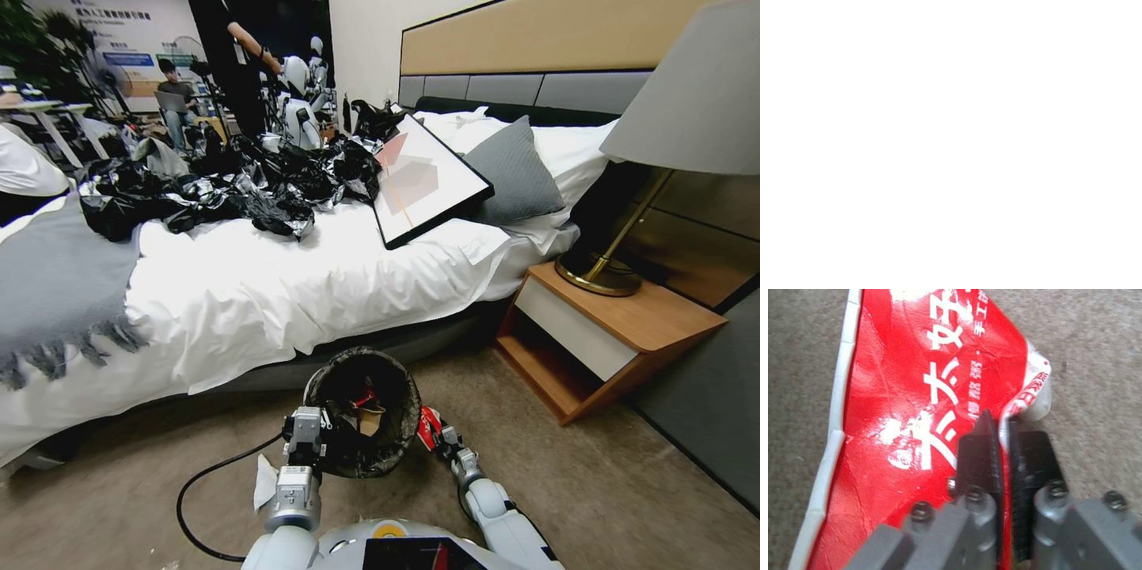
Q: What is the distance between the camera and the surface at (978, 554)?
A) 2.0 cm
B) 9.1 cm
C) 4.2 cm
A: B)
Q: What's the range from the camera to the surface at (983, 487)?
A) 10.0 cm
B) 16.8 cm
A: A)
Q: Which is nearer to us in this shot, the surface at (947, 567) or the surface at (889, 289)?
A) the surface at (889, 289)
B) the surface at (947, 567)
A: B)
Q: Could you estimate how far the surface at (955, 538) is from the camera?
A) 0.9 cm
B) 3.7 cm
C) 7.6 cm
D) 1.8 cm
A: C)
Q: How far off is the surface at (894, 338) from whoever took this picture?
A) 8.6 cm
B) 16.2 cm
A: B)
